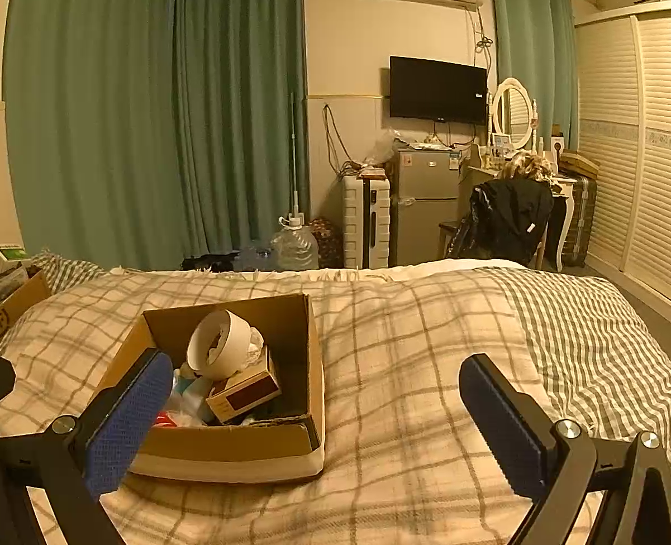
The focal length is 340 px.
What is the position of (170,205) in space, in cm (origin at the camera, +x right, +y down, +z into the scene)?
(-109.4, -43.4, 206.8)

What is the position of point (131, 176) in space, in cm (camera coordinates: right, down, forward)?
(-106.1, -49.3, 152.0)

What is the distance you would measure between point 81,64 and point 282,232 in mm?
1356

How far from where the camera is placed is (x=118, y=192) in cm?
140.6

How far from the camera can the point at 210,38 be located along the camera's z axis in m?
1.905

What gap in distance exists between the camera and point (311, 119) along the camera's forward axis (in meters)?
2.189

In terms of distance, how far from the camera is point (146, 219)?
67.80 inches

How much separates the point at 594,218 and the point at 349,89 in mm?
2116

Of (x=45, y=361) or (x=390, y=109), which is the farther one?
(x=390, y=109)

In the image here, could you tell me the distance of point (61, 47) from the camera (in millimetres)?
772

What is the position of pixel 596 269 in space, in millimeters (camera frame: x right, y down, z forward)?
(2049, 10, 2126)

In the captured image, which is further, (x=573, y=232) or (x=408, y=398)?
(x=573, y=232)

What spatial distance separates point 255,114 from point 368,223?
1.086 m

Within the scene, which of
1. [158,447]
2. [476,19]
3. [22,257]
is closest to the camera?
[158,447]

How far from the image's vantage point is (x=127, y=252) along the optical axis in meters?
1.511

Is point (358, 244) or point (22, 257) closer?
point (22, 257)

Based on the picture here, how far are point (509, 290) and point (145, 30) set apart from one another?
219.9 cm

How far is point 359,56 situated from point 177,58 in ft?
4.212

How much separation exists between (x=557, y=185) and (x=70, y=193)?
81.46 inches

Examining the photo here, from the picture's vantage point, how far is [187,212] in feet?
7.611

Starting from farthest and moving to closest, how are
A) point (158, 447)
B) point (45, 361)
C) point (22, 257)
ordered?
point (22, 257), point (45, 361), point (158, 447)

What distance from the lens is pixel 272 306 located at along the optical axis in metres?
0.403

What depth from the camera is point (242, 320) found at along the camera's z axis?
1.215ft
